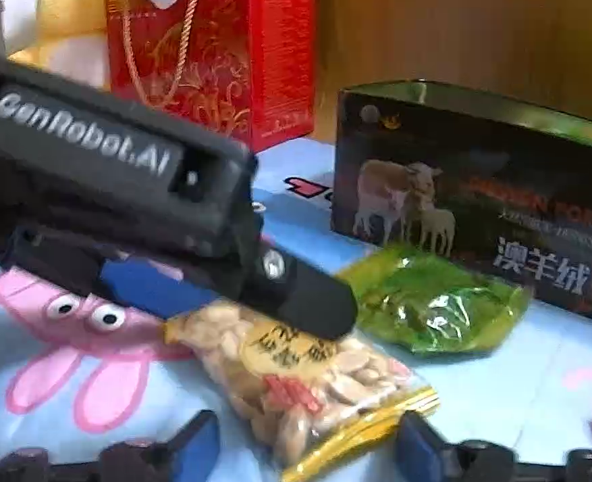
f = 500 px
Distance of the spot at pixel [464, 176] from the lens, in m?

0.237 m

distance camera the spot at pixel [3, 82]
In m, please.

0.076 m

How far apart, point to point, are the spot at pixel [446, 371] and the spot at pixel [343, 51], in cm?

36.8 cm

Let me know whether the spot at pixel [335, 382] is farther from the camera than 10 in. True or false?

false

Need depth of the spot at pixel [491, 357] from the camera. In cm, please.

19.2 cm

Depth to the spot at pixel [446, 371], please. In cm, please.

18.5 cm

